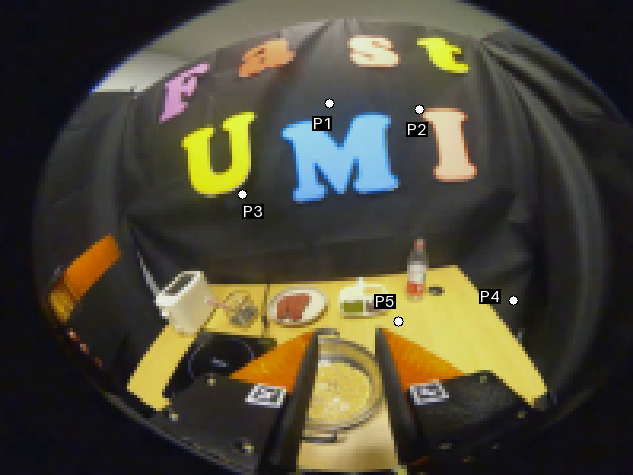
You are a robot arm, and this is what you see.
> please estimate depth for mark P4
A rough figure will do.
Roughly 593 mm.
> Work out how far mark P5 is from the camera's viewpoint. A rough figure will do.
Roughly 513 mm.
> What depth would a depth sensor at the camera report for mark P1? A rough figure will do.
Roughly 564 mm.
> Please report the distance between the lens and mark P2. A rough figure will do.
Roughly 523 mm.
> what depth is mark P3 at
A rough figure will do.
Roughly 697 mm.
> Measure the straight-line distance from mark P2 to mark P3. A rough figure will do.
Roughly 693 mm.
